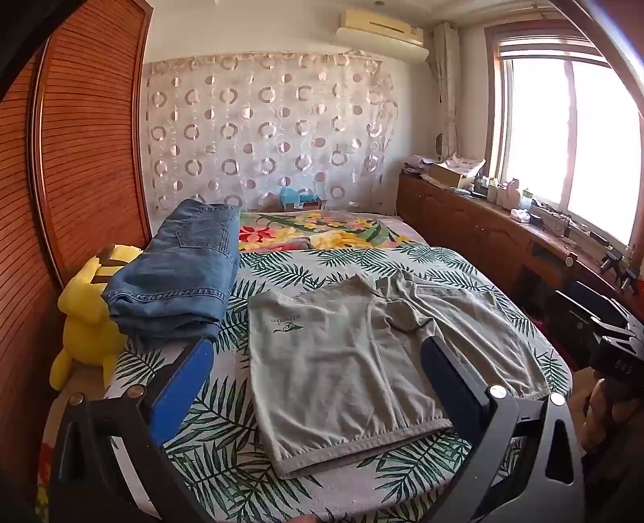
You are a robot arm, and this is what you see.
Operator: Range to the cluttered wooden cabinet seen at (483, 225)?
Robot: 1.29 m
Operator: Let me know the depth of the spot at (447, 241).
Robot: 1.65 m
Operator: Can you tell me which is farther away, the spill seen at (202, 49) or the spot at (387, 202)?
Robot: Not in the image
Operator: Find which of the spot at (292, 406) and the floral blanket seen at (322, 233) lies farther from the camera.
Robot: The floral blanket seen at (322, 233)
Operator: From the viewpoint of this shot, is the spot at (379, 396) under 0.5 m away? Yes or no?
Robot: Yes
